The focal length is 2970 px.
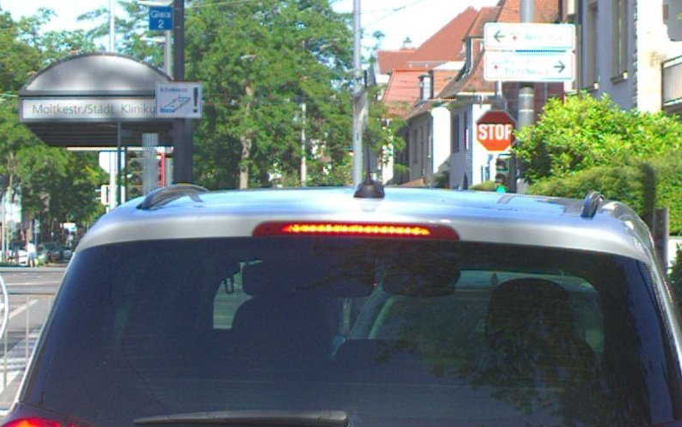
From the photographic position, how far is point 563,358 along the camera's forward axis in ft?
20.7

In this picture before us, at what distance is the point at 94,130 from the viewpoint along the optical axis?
3552cm

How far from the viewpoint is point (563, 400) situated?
6295 mm

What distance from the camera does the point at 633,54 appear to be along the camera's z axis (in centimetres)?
7149

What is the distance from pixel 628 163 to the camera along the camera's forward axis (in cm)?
5721

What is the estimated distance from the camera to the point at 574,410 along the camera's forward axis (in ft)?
20.5

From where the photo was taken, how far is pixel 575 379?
6.28 m

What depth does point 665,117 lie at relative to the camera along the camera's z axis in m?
59.7
